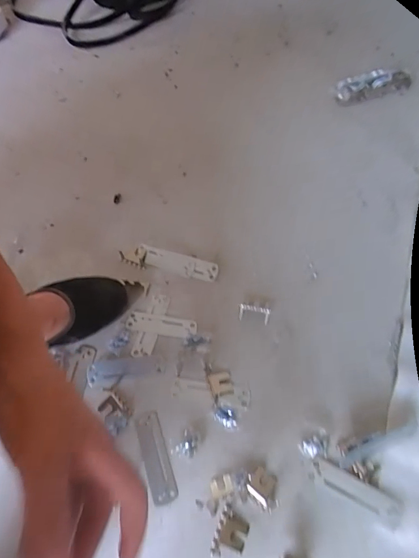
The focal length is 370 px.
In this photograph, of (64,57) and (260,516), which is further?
(64,57)

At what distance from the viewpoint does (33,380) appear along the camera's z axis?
0.704 ft

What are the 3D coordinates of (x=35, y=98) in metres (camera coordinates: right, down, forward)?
(-0.397, -0.411, 0.848)

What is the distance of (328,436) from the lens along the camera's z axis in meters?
0.416

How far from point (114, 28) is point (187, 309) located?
87.8cm

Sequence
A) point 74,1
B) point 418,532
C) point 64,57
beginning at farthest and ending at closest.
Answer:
1. point 74,1
2. point 64,57
3. point 418,532

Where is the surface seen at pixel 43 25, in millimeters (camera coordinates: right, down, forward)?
(-446, -681, 996)

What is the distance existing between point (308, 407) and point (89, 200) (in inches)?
18.77

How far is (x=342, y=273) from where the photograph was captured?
0.532 m

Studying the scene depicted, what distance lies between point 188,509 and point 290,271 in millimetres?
325

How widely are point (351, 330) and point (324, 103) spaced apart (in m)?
0.523

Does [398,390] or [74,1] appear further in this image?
[74,1]

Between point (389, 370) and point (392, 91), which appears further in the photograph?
point (392, 91)

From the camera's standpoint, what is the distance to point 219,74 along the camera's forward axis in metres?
0.849

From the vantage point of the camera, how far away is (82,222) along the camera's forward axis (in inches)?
24.19

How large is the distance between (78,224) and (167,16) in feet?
2.336

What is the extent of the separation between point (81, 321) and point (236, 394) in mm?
219

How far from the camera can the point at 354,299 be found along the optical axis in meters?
0.509

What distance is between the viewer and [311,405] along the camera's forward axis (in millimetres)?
435

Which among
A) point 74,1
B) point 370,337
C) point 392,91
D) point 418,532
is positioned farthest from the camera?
point 74,1

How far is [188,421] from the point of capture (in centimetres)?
43.5

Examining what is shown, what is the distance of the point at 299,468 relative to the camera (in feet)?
1.319

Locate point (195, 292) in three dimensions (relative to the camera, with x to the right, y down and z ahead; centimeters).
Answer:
(-2.0, 2.0, 52.7)
